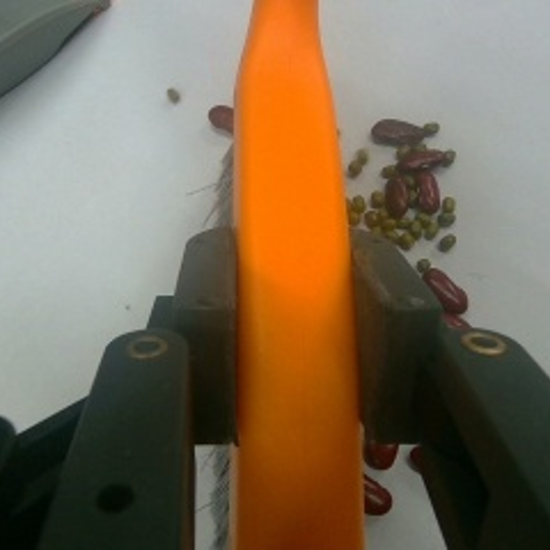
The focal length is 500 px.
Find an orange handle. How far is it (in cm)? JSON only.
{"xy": [294, 496], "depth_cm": 8.1}
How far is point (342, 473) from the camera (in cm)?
8.2
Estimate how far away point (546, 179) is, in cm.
16.0
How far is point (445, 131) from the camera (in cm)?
17.3
